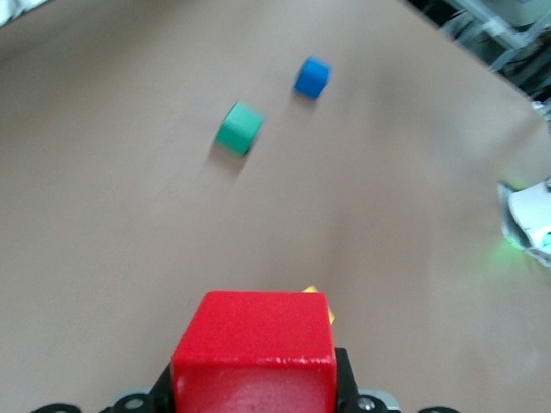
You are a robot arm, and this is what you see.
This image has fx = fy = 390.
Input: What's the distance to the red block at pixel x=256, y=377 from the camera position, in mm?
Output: 122 mm
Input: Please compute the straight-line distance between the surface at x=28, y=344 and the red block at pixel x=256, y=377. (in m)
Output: 0.343 m
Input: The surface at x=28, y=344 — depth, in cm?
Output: 36.9 cm
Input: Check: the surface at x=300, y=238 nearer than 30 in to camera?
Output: Yes
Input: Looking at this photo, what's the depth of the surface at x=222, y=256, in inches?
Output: 20.2 in
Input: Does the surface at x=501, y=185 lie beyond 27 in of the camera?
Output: Yes
